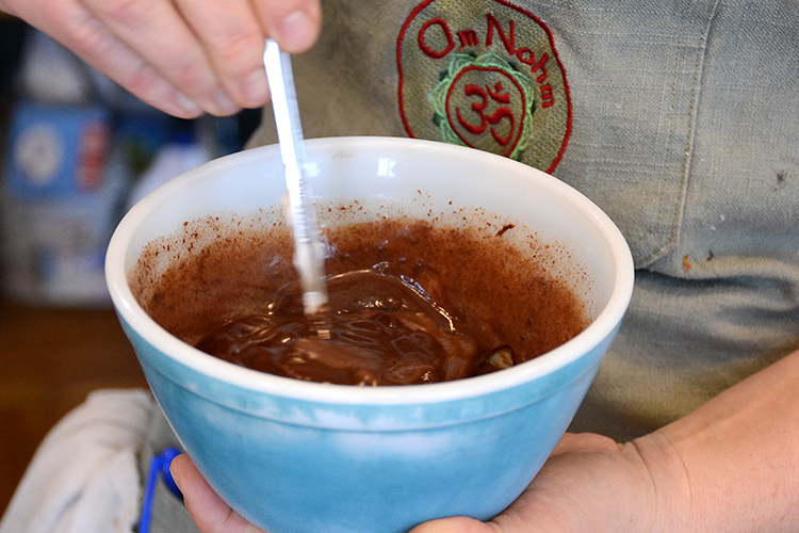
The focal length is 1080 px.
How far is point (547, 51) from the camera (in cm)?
49.9
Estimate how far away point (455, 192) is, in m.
0.48
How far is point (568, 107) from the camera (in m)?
0.50
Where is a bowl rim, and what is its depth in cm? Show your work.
Position in the image: (361, 392)
Opposite edges: (110, 290), (625, 307)
Apparent size = sqrt((625 - 110)^2 + (307 - 290)^2) = 515 px
Real size ≈ 17.8 cm
Distance = focal length * real size / apparent size = 1080 * 17.8 / 515 = 37.3 cm
